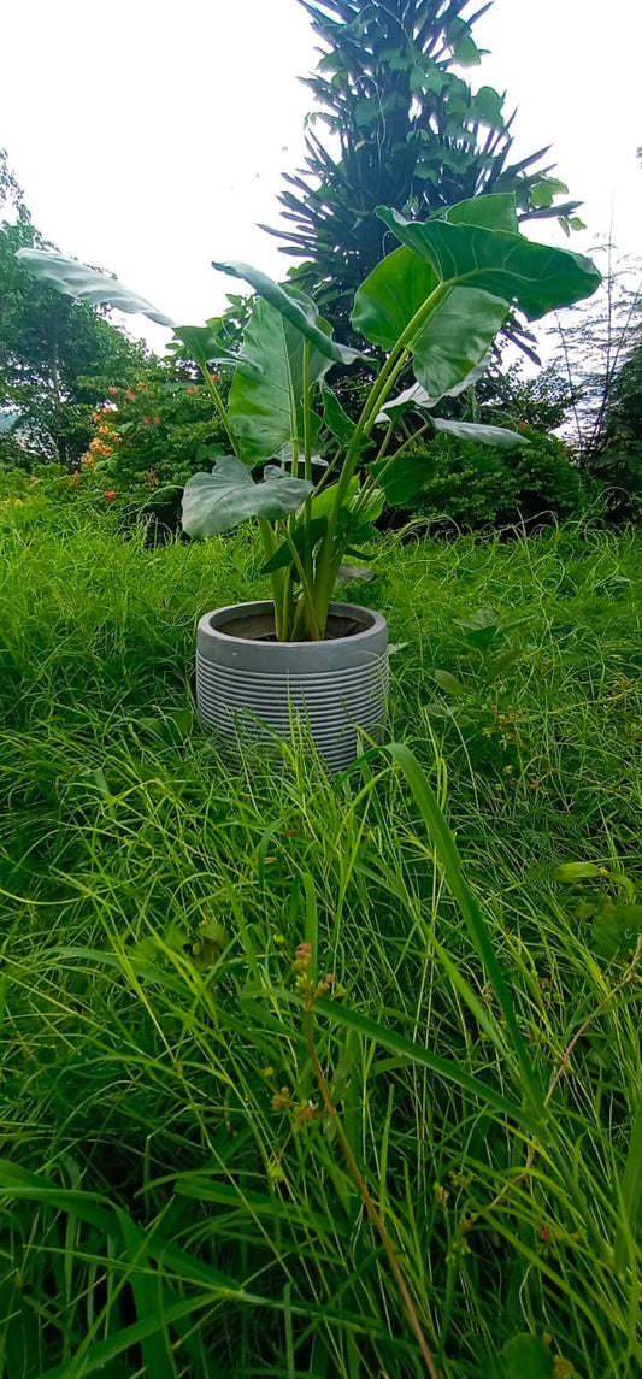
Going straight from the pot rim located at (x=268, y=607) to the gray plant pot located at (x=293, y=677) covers 1.2 feet.
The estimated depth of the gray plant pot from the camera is 4.7 feet.
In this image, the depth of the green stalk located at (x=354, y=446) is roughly 4.9 feet.
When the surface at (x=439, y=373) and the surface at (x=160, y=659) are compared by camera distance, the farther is the surface at (x=160, y=659).
